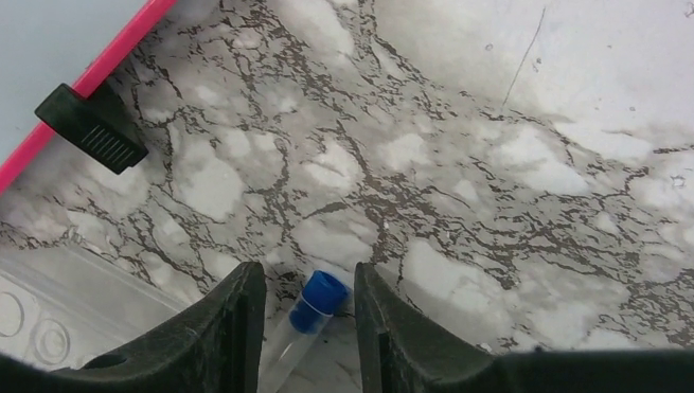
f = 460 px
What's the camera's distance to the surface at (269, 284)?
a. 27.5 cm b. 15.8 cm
b.

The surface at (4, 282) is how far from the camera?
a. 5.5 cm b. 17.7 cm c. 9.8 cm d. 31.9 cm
b.

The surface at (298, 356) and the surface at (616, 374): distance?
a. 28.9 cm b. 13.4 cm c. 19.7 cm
b.

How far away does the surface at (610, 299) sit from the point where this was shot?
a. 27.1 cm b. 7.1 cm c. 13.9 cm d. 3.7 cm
c.

